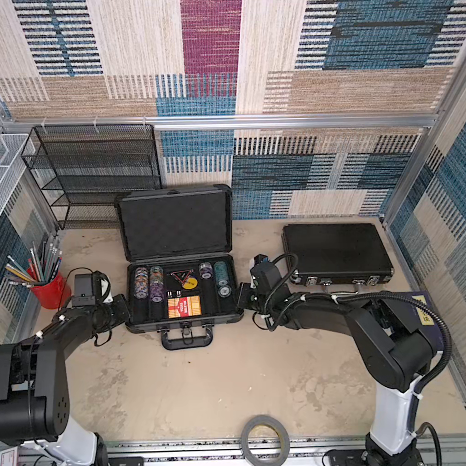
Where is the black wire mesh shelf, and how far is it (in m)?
(68, 158), 1.062 m
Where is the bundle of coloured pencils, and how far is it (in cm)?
(43, 266), 97.8 cm
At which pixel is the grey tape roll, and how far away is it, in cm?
(259, 463), 74.1 cm
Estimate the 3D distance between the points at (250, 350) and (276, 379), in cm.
9.7
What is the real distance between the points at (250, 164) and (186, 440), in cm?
79.5
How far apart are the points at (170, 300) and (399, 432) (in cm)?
62.0
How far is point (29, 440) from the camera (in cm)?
46.0
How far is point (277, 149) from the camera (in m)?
1.064
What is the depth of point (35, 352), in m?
0.503
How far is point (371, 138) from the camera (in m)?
1.035
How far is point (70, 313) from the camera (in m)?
0.679
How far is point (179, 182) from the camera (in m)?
1.143
